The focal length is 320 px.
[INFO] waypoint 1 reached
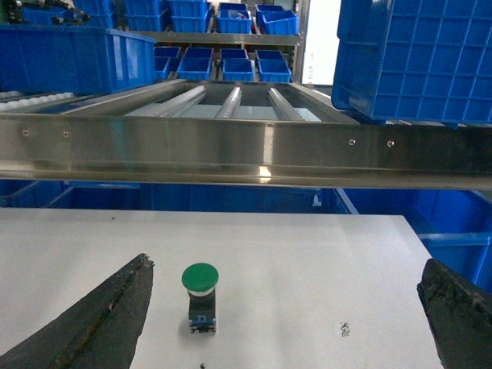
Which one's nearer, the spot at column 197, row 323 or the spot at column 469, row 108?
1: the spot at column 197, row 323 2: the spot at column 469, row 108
1
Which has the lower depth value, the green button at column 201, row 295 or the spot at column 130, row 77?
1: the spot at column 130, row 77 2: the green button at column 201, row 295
2
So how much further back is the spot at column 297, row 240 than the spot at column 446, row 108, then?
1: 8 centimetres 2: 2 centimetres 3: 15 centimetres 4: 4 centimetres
1
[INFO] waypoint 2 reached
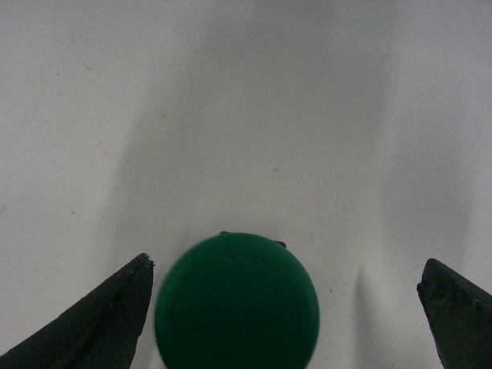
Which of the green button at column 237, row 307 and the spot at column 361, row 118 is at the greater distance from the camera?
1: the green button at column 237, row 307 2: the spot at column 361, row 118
2
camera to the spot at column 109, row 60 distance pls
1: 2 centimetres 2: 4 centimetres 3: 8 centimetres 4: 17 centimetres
4
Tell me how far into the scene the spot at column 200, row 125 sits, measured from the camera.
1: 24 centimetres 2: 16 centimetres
2
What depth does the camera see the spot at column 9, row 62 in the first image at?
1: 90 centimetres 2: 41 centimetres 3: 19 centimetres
1
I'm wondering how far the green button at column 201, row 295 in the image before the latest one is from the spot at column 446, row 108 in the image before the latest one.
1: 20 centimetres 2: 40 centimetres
2
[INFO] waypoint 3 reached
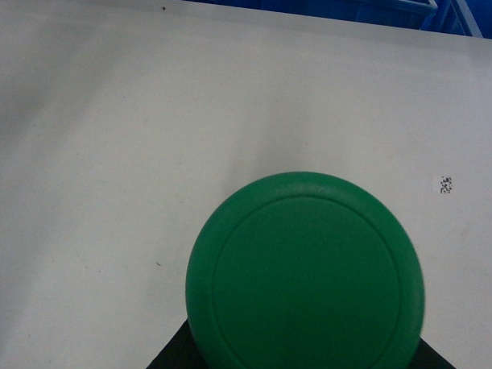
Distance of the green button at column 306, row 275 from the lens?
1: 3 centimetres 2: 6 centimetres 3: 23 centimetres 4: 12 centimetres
2
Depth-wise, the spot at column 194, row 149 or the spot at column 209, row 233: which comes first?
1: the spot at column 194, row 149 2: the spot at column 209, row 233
2
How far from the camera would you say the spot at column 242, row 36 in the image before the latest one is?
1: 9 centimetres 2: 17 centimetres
2
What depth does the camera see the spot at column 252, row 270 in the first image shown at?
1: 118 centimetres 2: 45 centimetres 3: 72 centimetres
2
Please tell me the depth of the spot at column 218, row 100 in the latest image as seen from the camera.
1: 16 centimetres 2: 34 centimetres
2
